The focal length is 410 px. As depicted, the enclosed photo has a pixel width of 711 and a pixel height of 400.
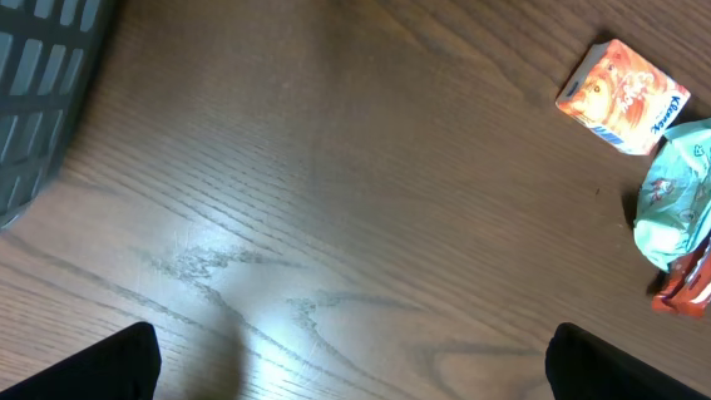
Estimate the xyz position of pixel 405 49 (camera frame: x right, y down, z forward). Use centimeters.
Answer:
(3.6, -10.7, 29.1)

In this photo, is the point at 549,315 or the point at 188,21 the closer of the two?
the point at 188,21

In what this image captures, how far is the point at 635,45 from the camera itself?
1.011ft

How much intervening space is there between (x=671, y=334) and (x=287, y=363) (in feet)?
1.14

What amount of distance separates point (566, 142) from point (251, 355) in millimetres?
303

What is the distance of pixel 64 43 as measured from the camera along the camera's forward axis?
201 millimetres

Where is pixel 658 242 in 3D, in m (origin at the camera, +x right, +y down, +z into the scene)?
(0.232, 0.033, 0.311)

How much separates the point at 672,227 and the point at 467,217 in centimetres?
14.9

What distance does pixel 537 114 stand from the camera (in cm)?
31.1

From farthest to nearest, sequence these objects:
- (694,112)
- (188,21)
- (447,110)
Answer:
(694,112), (447,110), (188,21)

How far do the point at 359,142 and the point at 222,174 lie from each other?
103 mm

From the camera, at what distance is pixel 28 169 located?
228 millimetres

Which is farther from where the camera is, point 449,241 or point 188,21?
point 449,241

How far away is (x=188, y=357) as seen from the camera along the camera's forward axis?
1.065 feet

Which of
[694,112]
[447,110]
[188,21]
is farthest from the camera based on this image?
[694,112]

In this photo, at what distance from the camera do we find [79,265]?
0.30 meters

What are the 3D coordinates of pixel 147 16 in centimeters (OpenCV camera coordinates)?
(-13.9, -12.2, 26.8)

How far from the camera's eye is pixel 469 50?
0.970 feet

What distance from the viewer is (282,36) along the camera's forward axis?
28.0cm

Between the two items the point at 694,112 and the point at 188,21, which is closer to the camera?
the point at 188,21

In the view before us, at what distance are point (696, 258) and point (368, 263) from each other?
0.875 ft

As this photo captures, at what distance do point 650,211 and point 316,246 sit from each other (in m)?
0.26

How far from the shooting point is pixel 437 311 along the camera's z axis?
339 mm
